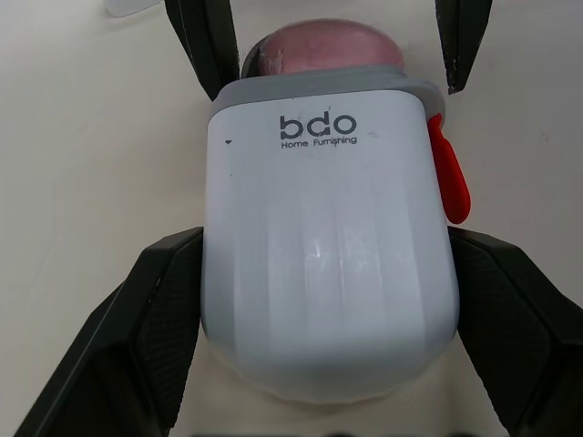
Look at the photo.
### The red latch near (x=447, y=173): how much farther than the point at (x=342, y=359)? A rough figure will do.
3 centimeters.

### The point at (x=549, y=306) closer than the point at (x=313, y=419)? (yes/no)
Yes.

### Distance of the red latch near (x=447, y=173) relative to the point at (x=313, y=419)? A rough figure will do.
8 centimeters.

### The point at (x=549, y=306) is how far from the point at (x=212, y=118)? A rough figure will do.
9 centimeters.

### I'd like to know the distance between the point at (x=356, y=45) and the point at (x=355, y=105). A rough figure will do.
4 centimeters.

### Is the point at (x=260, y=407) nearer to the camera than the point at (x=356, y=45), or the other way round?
The point at (x=260, y=407).

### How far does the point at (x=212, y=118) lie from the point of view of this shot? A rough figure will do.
10 centimeters.

